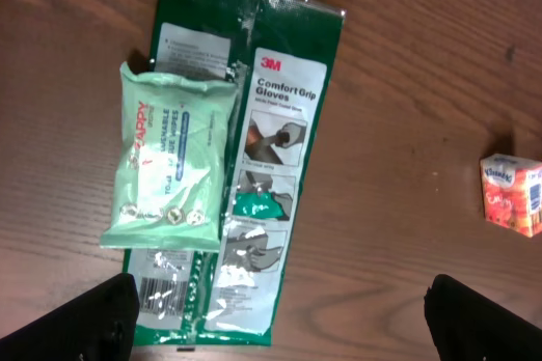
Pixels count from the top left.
<question>Along the direction of approach, how far does the long dark green glove pack at [248, 35] lie ahead of the tips? Give it in centimetres.</question>
<answer>Approx. 19.9 cm.</answer>
<question>find the forward offset of the red packet from the fingertips along the gripper's pointing direction
Give it in centimetres.</question>
<answer>Approximately 21.6 cm.</answer>
<question>Teleop check — nudging the hand 20 cm forward, would it still be short of the light green wipes pack at [177, 107]?</question>
<answer>No</answer>
<question>Is it a move to the right to line the TCP up with the long dark green glove pack at [248, 35]?</question>
<answer>No</answer>
<question>How far left or right of the fingertips is the red packet? Give it in centimetres.</question>
<answer>Approximately 22.2 cm to the right.</answer>
<question>To get my fingers lined up with the light green wipes pack at [177, 107], which way and how far do I move sideways? Give it in centimetres.</question>
<answer>Best guess: 6.9 cm to the left.</answer>
